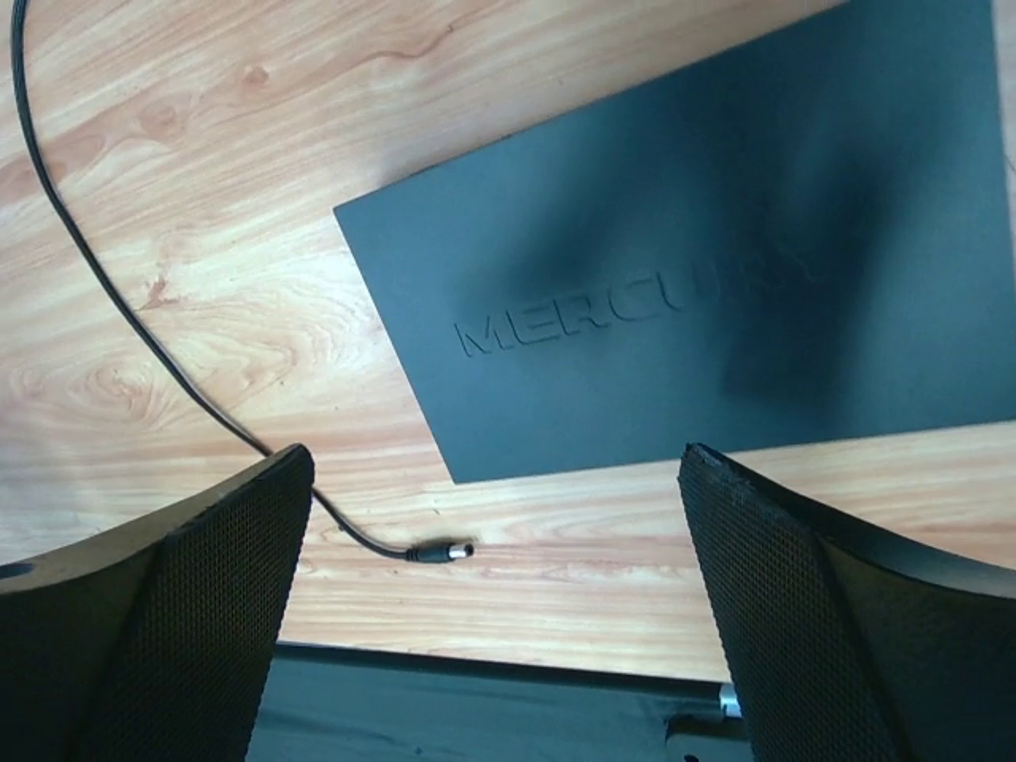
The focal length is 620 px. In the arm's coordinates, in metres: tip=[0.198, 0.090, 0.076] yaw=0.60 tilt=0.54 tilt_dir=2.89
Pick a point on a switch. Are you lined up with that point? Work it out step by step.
Switch: pixel (715, 270)
Where the gripper would land: (547, 390)
Error right in the picture ≈ 0.043 m
Error up in the picture ≈ 0.041 m
Picture right, in the arm's axes = (cos(yaw), sin(yaw)) = (cos(0.60), sin(0.60)) = (0.825, 0.565)
Picture up, in the arm's axes = (-sin(yaw), cos(yaw)) = (-0.565, 0.825)
Move = error right × picture right + error up × picture up = 0.043 × (0.825, 0.565) + 0.041 × (-0.565, 0.825) = (0.012, 0.058) m
Target = tip + move = (0.198, 0.090) + (0.012, 0.058) = (0.210, 0.148) m
Length of the move = √(0.012² + 0.058²) = 0.059 m
Lined up (within 0.02 m)? 0.059 ≥ 0.02, so no
